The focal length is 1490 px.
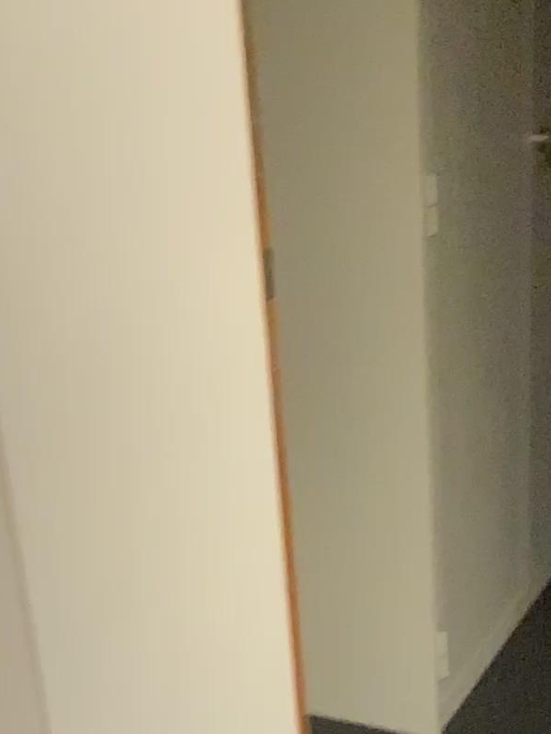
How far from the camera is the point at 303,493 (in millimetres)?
2572

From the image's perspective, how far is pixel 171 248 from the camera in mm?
1670

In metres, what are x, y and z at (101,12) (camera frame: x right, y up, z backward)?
(-0.18, 0.37, -1.61)

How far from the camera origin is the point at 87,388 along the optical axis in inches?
70.3

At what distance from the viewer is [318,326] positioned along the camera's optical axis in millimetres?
2450

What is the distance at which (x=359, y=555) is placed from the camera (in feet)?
8.36

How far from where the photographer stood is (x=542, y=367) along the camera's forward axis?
118 inches

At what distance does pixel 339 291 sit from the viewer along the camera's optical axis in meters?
2.41

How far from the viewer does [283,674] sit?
1.81 m

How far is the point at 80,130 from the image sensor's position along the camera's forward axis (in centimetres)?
167
